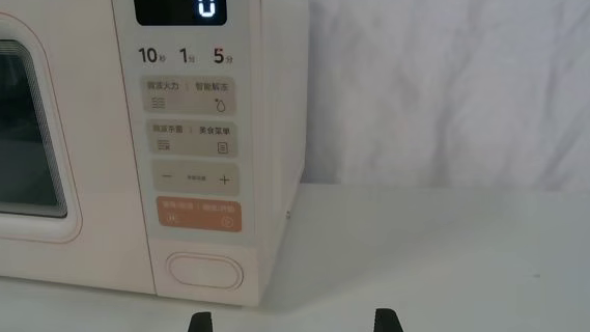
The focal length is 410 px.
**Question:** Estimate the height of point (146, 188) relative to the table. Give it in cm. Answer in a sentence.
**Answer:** Relative to the table, the height of point (146, 188) is 10.4 centimeters.

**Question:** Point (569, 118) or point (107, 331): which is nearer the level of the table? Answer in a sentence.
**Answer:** Of point (569, 118) and point (107, 331), point (107, 331) is lower.

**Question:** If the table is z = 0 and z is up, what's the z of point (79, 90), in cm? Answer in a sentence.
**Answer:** Measured up from the table, point (79, 90) is at 16.8 centimeters.

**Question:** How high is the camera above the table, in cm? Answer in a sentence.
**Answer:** The lens's height over the table is 22.0 centimeters.

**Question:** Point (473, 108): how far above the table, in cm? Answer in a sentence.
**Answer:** Measured up from the table, point (473, 108) is at 8.7 centimeters.

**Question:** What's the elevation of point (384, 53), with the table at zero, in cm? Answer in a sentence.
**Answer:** Point (384, 53) is 15.5 centimeters above the table.

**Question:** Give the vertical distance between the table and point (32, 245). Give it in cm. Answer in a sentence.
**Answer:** Measured up from the table, point (32, 245) is at 4.5 centimeters.

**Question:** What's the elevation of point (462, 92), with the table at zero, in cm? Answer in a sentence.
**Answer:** Measured up from the table, point (462, 92) is at 10.7 centimeters.

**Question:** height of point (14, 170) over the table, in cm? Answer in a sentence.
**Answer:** Measured up from the table, point (14, 170) is at 10.6 centimeters.

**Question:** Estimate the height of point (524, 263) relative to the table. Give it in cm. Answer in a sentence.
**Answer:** Measured up from the table, point (524, 263) is at 0.0 centimeters.

